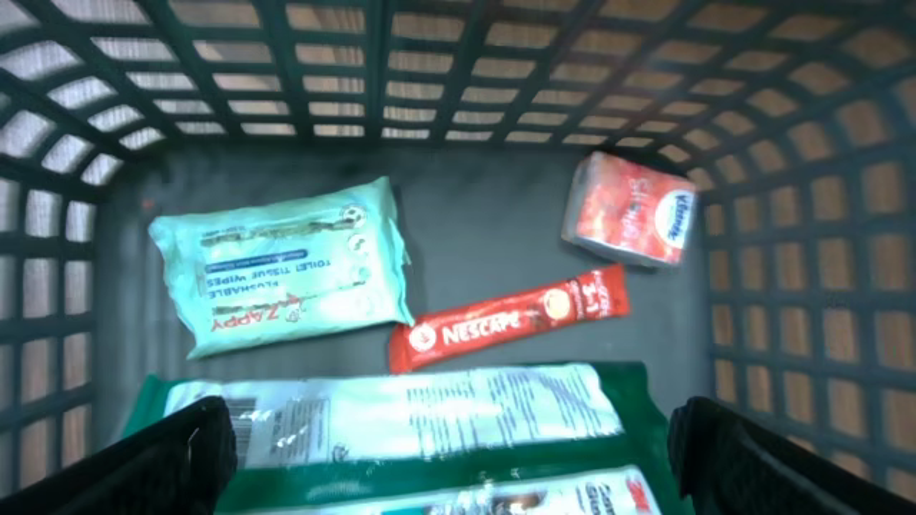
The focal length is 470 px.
Suppose a fan blew on the wipes packet located at [284, 271] from the side that faces away from the centre of the picture. Which way would it get pushed, left or right?
(1) left
(2) right

2

If the wrist rolled 180 degrees so the camera is upside down, would the red packet located at [450, 334] show up to the left or right of the wipes packet located at [284, 271]?
(1) right
(2) left

2

